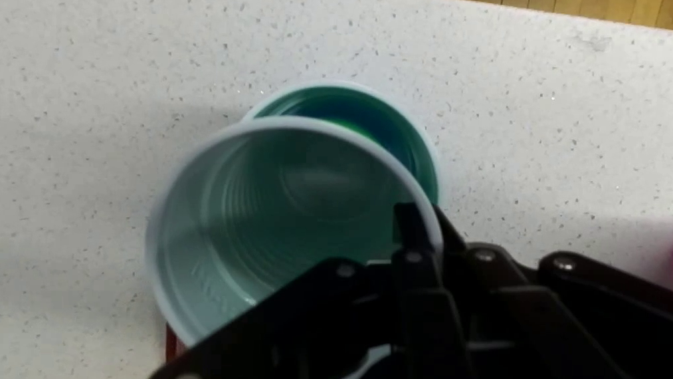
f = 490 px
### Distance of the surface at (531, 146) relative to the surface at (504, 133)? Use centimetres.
2.0 cm.

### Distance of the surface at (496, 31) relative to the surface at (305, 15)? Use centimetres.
11.8 cm.

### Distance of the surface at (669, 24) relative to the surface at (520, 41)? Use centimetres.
102.4 cm.

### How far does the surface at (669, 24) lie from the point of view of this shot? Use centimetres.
107.7 cm.

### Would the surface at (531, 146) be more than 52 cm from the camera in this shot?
Nope.

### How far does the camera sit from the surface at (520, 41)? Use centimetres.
30.3 cm.

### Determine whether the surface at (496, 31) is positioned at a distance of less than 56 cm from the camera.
Yep.

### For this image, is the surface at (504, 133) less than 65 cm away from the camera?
Yep.

